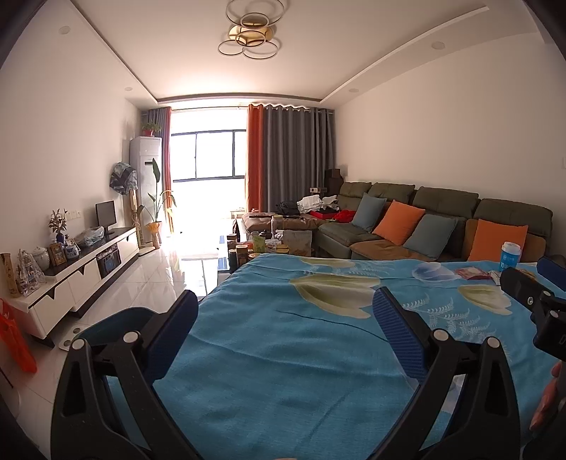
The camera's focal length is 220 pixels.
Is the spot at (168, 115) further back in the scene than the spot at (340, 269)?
Yes.
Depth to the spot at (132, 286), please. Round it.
5 feet.
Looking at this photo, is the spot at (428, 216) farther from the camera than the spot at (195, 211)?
No.
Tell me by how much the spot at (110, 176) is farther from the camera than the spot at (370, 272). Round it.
6 feet.
